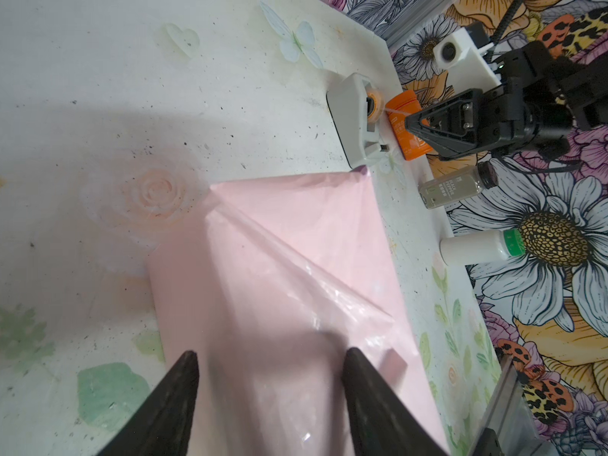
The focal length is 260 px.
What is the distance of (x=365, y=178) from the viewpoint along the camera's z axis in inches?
5.02

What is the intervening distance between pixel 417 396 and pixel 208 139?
0.229m

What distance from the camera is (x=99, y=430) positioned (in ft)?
0.448

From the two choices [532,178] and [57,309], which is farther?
[532,178]

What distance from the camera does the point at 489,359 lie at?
0.536 meters

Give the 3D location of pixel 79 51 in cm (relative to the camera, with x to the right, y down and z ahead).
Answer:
(-17.0, -12.5, 17.1)

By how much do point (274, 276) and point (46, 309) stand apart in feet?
0.481

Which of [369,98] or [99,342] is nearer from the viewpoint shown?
[99,342]

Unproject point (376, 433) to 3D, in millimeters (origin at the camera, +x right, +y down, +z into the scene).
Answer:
(19, 51, 73)

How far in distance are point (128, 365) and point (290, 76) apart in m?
0.344

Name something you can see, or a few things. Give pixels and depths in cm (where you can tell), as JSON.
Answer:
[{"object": "clear bottle", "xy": [453, 189]}, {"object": "orange jar", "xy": [405, 105], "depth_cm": 47.7}, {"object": "green cap", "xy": [514, 243], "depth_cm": 45.5}]

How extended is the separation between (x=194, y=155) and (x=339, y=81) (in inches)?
12.18

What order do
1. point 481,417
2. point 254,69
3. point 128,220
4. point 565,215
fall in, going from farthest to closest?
point 565,215, point 481,417, point 254,69, point 128,220

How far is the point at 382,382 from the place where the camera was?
0.266 ft

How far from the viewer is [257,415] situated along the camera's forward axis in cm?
7.5

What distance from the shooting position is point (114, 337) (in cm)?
15.0

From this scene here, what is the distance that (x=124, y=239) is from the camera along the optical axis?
165mm

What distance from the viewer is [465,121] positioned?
0.332 metres
